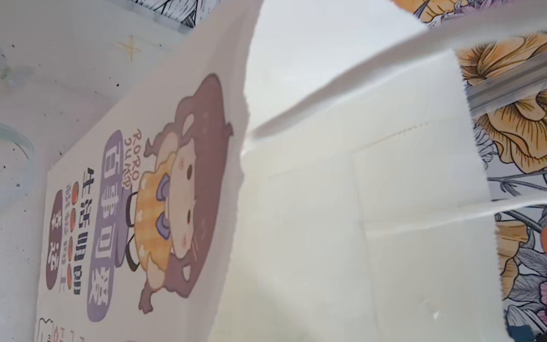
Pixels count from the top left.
Camera-to-spot at pixel (186, 309) range in metres? Tell me briefly. Maybe 0.098 metres.
what depth is the spot at pixel (89, 282) at
[metres] Answer in a sentence. The camera is 0.163 metres from the spot at pixel (89, 282).
Check: the spot at pixel (62, 269) nearer than 0.1 metres to camera? Reply YES or NO. NO
what depth is the spot at pixel (95, 307) at
[metres] Tell me briefly. 0.151 metres from the camera.
The spot at pixel (483, 113) vs the spot at pixel (52, 3): how much deeper into the scene is the first in metres? Tell me briefly. 0.419 metres.
